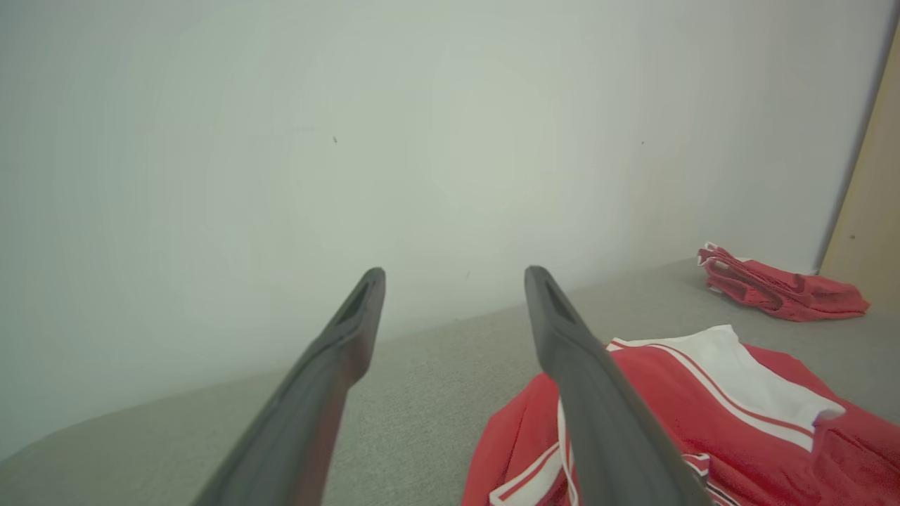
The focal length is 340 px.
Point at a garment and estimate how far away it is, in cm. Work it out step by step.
Location: (798, 297)
Edges: (772, 315), (785, 271)
Size in pixels = √((785 - 772)² + (315 - 271)²) = 46 px
Physical size ≈ 5.7 cm
Depth = focal length · physical size / size in pixels = 340 · 5.7 / 46 = 42.1 cm
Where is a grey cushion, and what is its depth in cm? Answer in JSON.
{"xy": [136, 457], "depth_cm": 28.4}
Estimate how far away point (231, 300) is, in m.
0.48
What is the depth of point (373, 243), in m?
0.53
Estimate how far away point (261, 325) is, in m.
0.51
